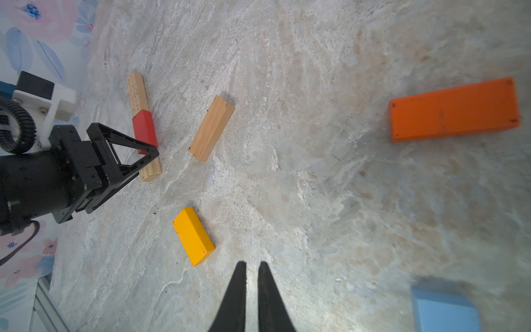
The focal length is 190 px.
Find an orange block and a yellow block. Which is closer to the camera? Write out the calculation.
Orange block: pixel (454, 109), depth ≈ 12.7 cm
Yellow block: pixel (194, 235), depth ≈ 22.4 cm
Compare the depths: 12.7 < 22.4
Closer to the camera: orange block
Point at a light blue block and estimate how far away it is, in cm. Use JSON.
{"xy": [445, 310], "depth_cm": 12.1}
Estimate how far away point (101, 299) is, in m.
0.328
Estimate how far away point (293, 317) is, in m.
0.178
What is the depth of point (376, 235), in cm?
15.3
